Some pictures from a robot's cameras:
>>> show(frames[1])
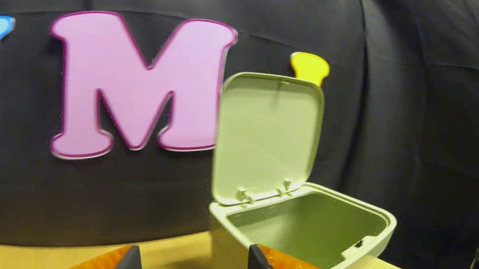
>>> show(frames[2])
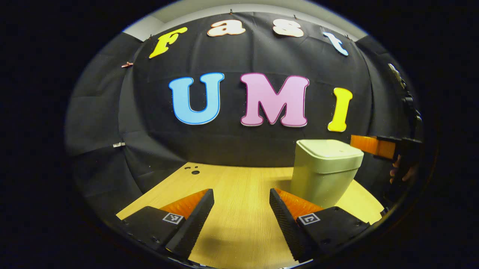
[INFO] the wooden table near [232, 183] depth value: 598 millimetres
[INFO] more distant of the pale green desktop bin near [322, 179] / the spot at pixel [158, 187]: the spot at pixel [158, 187]
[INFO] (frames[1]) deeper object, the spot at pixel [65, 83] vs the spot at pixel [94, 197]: the spot at pixel [94, 197]
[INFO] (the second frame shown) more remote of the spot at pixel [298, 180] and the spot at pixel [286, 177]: the spot at pixel [286, 177]
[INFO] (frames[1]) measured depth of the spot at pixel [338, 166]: 746 millimetres
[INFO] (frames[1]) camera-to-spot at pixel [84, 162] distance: 363 millimetres
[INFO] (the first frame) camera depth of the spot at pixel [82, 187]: 374 millimetres
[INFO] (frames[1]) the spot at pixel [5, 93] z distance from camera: 239 millimetres
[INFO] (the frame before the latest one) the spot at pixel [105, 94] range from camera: 351 millimetres
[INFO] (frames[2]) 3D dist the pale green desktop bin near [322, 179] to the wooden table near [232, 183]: 470 millimetres
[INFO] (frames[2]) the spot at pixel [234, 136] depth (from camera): 669 millimetres
